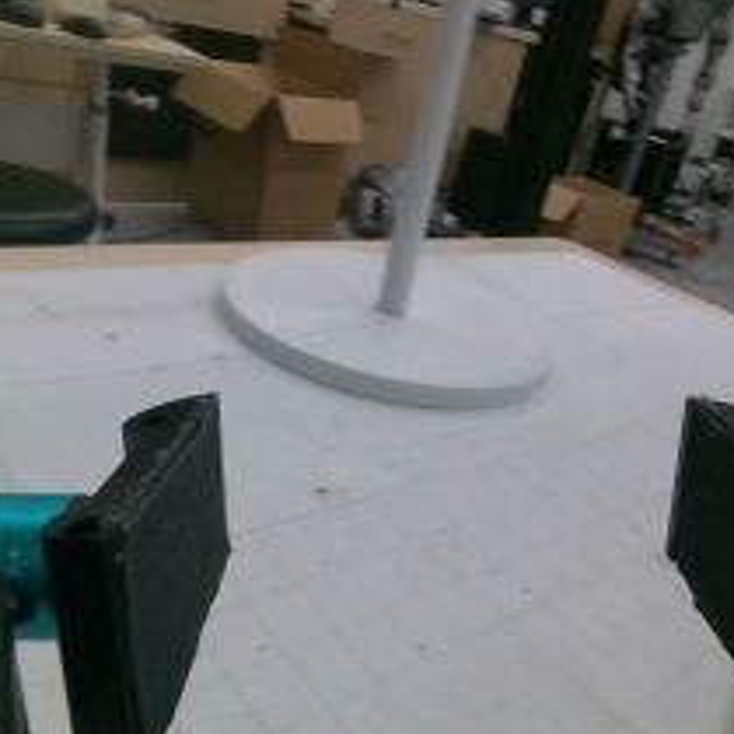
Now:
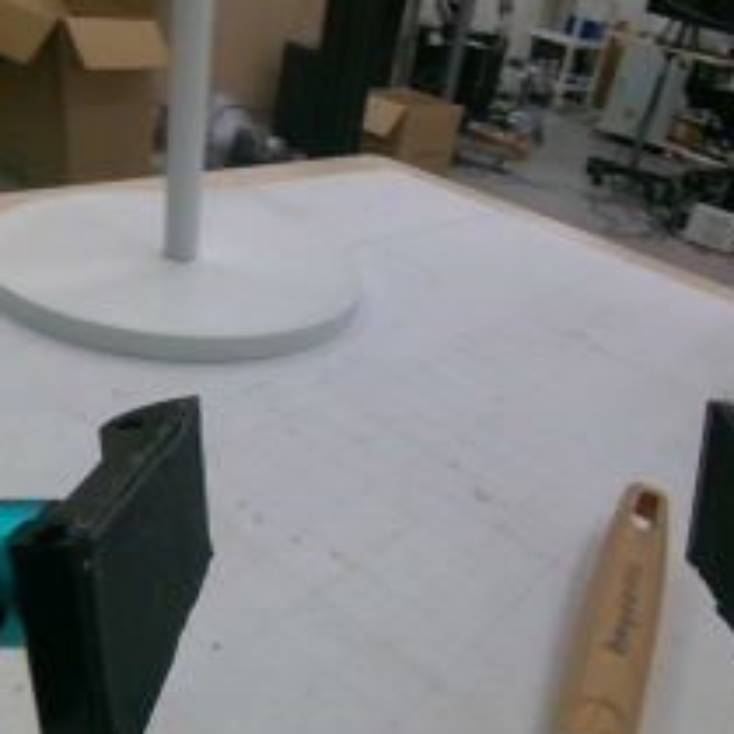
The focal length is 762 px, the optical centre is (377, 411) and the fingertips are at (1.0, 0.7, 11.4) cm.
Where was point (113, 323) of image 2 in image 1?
[336, 361]
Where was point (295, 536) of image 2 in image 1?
[490, 567]
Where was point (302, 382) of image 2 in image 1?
[496, 435]
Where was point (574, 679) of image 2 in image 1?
out of view
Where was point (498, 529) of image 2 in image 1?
[678, 593]
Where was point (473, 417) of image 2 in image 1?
[656, 489]
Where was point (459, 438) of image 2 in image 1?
[642, 506]
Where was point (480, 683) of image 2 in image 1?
[661, 726]
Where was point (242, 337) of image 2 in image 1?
[444, 387]
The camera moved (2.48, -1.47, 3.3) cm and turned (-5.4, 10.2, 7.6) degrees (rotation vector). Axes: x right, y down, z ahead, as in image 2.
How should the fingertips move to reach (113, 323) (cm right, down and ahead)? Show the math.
Match in image 1: (336, 361)
Lens distortion: small
Without the rotation = (336, 361) rotated by (5.4, -10.2, -7.6) degrees = (185, 301)
Shift in x = 185 − 113 = 72 px
Pixels from centre = 185 − 377 = -192 px
Depth = (focal length × move right − pixels from centre × move ahead) ÷ shift = (762 × 2.48 − (-192) × 3.3) ÷ 72 = (1889.76 − (-633.6)) ÷ 72 = 2523.36 ÷ 72 = 35.0 cm
Right of the camera = (x − centre x) × depth ÷ focal length = (113 − 377) × 35.0 ÷ 762 = -12.1 cm
Down from the camera = (y − centre y) × depth ÷ focal length = (323 − 411) × 35.0 ÷ 762 = -4.0 cm
From the fingertips = (right, down, depth) − fingertips = (-12.1, -4.0, 35.0) − (1.0, 0.7, 11.4) = (-13.1, -4.7, 23.6) cm
Is that point where the fingertips would close? no
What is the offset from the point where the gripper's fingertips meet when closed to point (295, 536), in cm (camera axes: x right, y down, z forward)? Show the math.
Match in image 1: (490, 567)
Lens distortion: small
Without the rotation = (490, 567) rotated by (5.4, -10.2, -7.6) degrees = (368, 485)
Shift in x = 368 − 295 = 73 px
Pixels from centre = 368 − 377 = -9 px
Depth = (focal length × move right − pixels from centre × move ahead) ÷ shift = (762 × 2.48 − (-9) × 3.3) ÷ 73 = (1889.76 − (-29.7)) ÷ 73 = 1919.46 ÷ 73 = 26.3 cm
Right of the camera = (x − centre x) × depth ÷ focal length = (295 − 377) × 26.3 ÷ 762 = -2.8 cm
Down from the camera = (y − centre y) × depth ÷ focal length = (536 − 411) × 26.3 ÷ 762 = 4.3 cm
From the fingertips = (right, down, depth) − fingertips = (-2.8, 4.3, 26.3) − (1.0, 0.7, 11.4) = (-3.8, 3.6, 14.9) cm
Is that point where the fingertips would close? no
